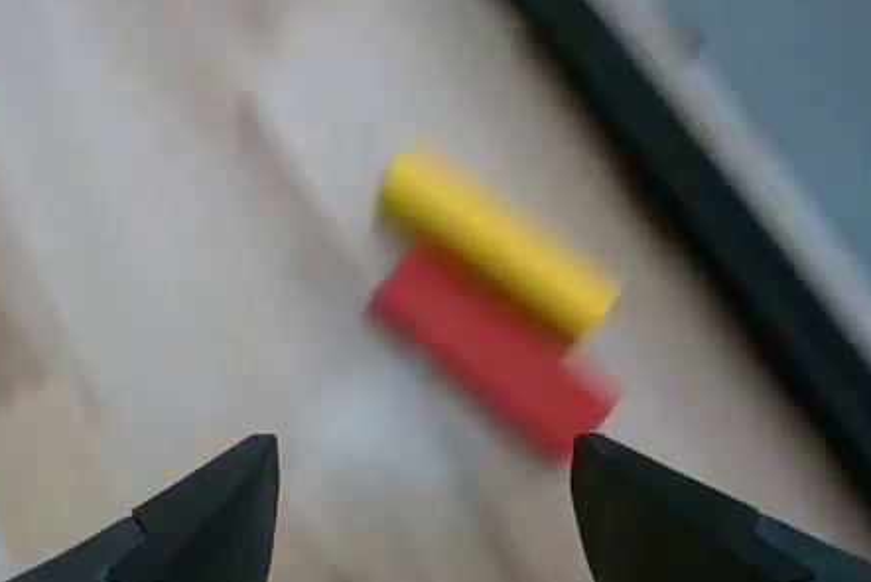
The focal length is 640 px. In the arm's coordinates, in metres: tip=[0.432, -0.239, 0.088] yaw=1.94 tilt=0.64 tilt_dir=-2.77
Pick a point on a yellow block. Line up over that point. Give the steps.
Yellow block: pixel (434, 200)
Spot straight below the gripper: (397, 496)
Error right in the image ~ 0.011 m
Error up in the image ~ 0.083 m
Image right, in the arm's axes = (cos(yaw), sin(yaw)) = (cos(1.94), sin(1.94)) = (-0.361, 0.933)
Image up, in the arm's axes = (-sin(yaw), cos(yaw)) = (-0.933, -0.361)
Move = error right * image right + error up * image up = 0.011 * (-0.361, 0.933) + 0.083 * (-0.933, -0.361) = (-0.081, -0.020) m
New position = tip + move = (0.432, -0.239) + (-0.081, -0.020) = (0.351, -0.259) m
Distance to move = sqrt((-0.081)**2 + (-0.020)**2) = 0.083 m
Lined up to begin with (within 0.02 m)? 0.083 >= 0.02, so no
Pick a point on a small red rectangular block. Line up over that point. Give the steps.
Small red rectangular block: pixel (499, 352)
Spot straight below the gripper: (397, 496)
Error right in the image ~ 0.029 m
Error up in the image ~ 0.040 m
Image right, in the arm's axes = (cos(yaw), sin(yaw)) = (cos(1.94), sin(1.94)) = (-0.361, 0.933)
Image up, in the arm's axes = (-sin(yaw), cos(yaw)) = (-0.933, -0.361)
Move = error right * image right + error up * image up = 0.029 * (-0.361, 0.933) + 0.040 * (-0.933, -0.361) = (-0.048, 0.013) m
New position = tip + move = (0.432, -0.239) + (-0.048, 0.013) = (0.384, -0.226) m
Distance to move = sqrt((-0.048)**2 + 0.013**2) = 0.050 m
Lined up to begin with (within 0.02 m)? 0.050 >= 0.02, so no
